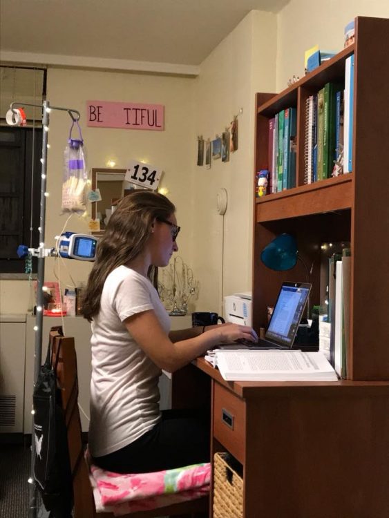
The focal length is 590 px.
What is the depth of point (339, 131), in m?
1.633
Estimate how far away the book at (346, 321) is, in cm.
145.6
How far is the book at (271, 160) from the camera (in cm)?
210.0
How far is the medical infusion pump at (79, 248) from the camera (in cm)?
234.2
